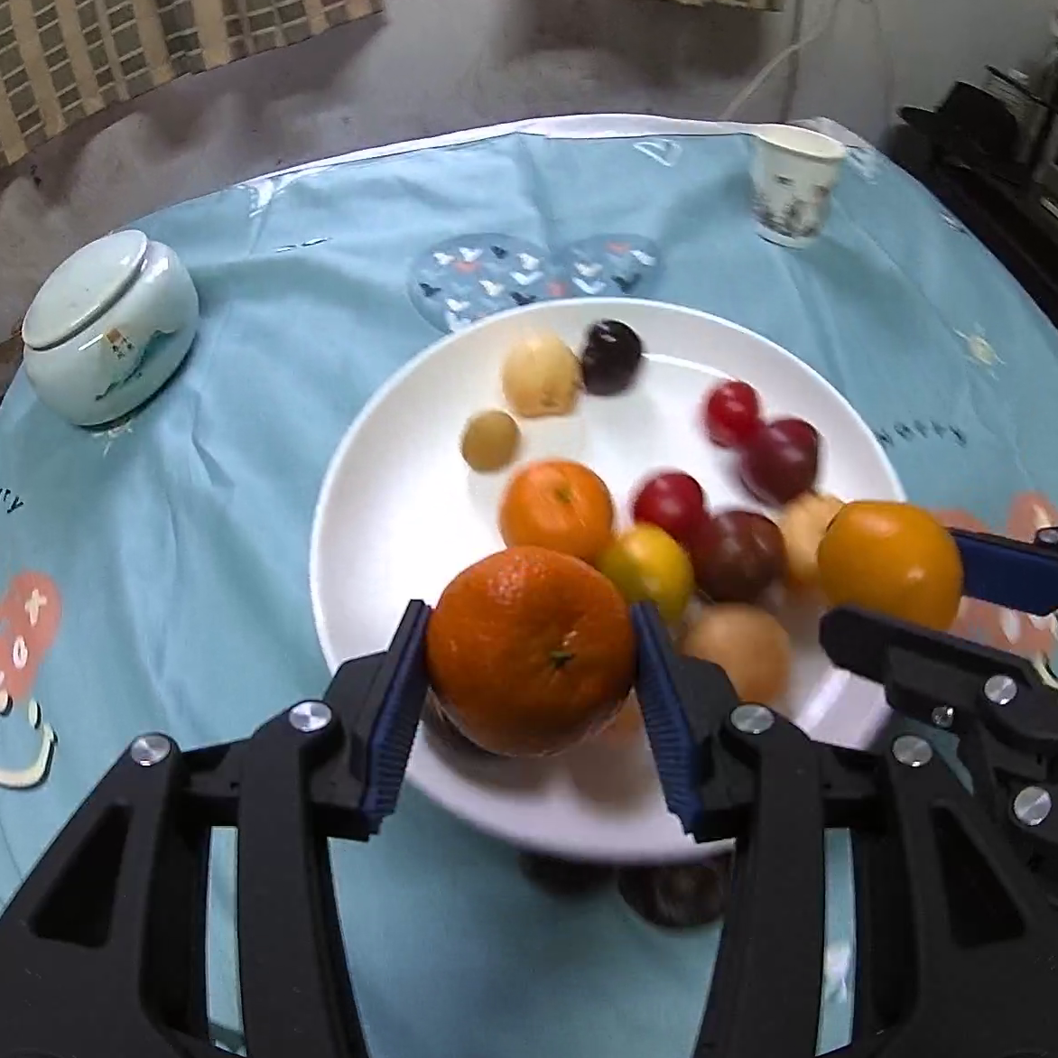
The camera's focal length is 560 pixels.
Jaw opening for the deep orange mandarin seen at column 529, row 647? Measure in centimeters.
roughly 4.1 centimeters

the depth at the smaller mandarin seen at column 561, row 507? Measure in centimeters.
I'd say 20.5 centimeters.

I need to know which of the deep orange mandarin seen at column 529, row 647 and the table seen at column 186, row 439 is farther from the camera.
I'd go with the table.

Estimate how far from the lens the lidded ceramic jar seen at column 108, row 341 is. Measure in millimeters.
The camera is 250 millimeters from the lidded ceramic jar seen at column 108, row 341.

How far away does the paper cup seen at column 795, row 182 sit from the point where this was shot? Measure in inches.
Its depth is about 12.6 inches.

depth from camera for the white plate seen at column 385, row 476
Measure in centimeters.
Its depth is about 24.2 centimeters.

